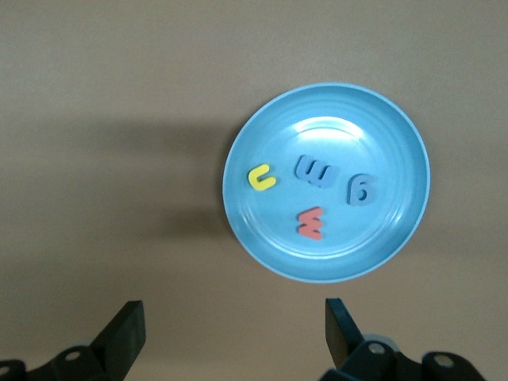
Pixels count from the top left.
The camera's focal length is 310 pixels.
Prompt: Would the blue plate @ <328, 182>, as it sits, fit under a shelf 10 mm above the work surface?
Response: no

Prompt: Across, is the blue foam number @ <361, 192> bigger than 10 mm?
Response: yes

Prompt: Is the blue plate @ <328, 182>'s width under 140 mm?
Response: no

